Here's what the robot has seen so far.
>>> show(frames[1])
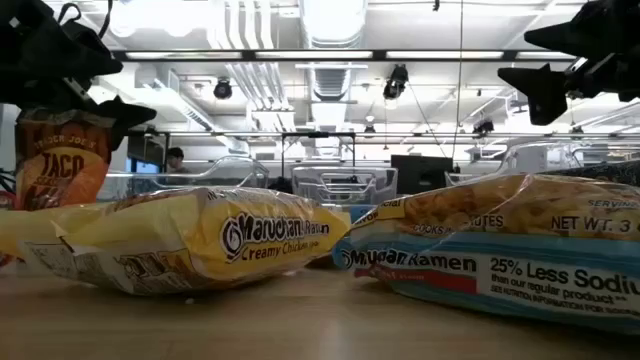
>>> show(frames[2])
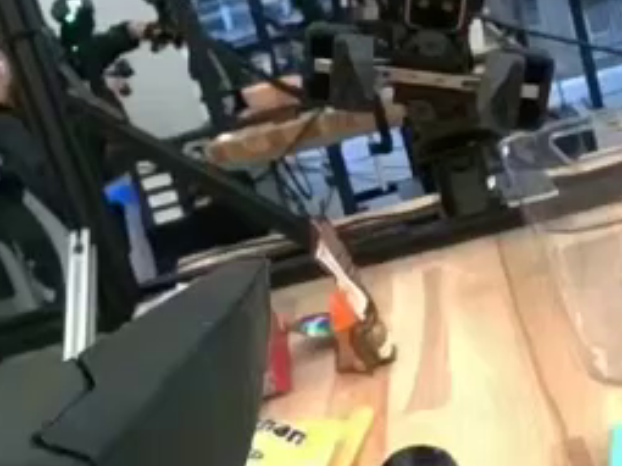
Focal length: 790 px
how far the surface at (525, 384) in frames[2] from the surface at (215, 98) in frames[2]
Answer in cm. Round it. 174
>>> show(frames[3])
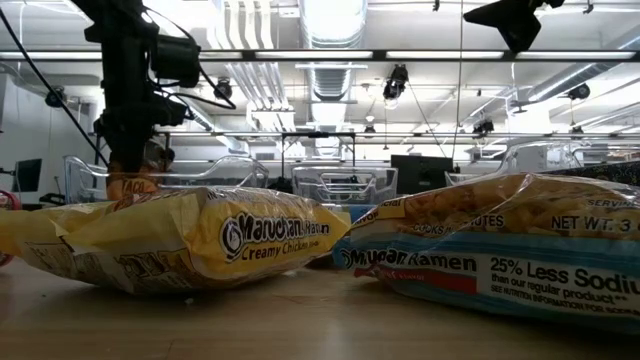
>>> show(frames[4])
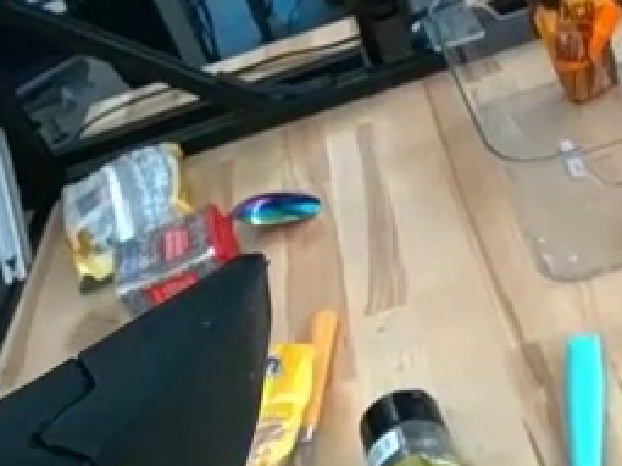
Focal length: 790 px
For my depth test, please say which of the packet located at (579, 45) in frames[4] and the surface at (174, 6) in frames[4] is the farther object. surface at (174, 6) in frames[4]
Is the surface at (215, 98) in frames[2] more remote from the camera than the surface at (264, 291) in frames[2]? Yes.
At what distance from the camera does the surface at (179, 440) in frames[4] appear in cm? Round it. 8
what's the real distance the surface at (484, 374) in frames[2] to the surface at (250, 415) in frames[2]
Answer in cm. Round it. 44
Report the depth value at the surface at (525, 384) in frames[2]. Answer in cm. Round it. 49
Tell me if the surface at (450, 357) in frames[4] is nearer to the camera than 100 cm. Yes.
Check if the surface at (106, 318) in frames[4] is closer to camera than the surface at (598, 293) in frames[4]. No.
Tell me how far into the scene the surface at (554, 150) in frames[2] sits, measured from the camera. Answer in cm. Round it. 67
